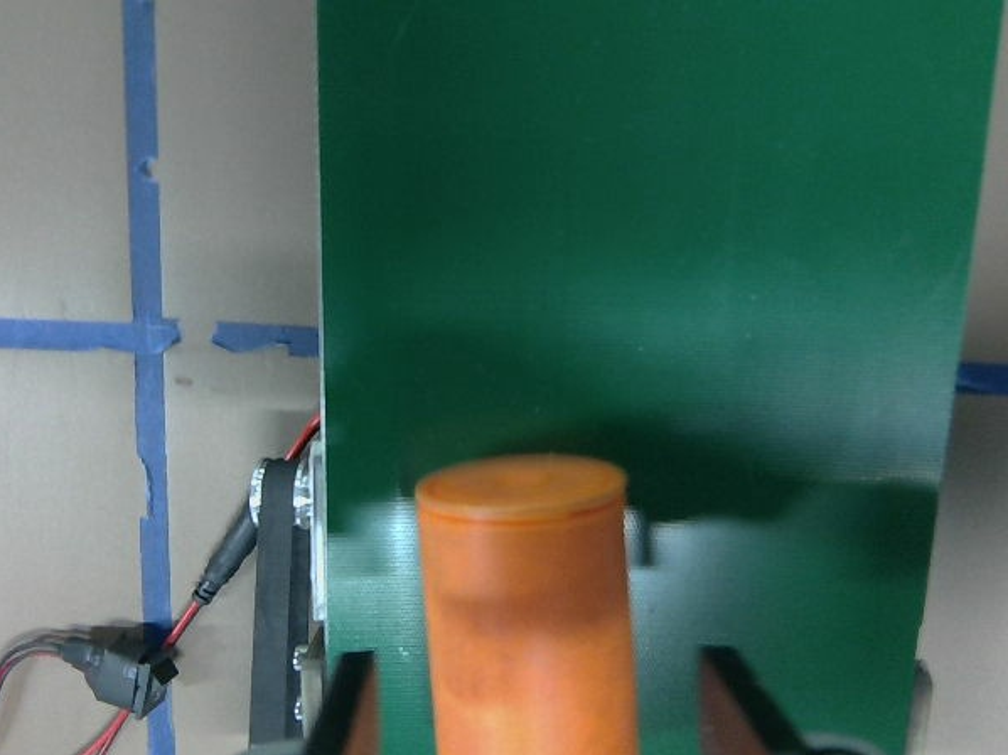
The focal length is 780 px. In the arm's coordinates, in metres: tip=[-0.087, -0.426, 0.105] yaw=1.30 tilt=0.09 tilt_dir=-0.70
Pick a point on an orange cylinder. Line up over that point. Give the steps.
Orange cylinder: at (523, 548)
Where the gripper would land: (533, 687)
Offset right in the picture ≈ -0.003 m
Offset up in the picture ≈ 0.031 m
Picture right, in the arm's axes = (cos(yaw), sin(yaw)) = (cos(1.30), sin(1.30)) = (0.267, 0.964)
Picture up, in the arm's axes = (-sin(yaw), cos(yaw)) = (-0.964, 0.267)
Move = offset right * picture right + offset up * picture up = -0.003 * (0.267, 0.964) + 0.031 * (-0.964, 0.267) = (-0.031, 0.005) m
New position = tip + move = (-0.087, -0.426) + (-0.031, 0.005) = (-0.118, -0.421) m
Distance to move = sqrt((-0.031)^2 + 0.005^2) = 0.031 m
Lined up before moving (within 0.02 m)? 0.031 >= 0.02, so no
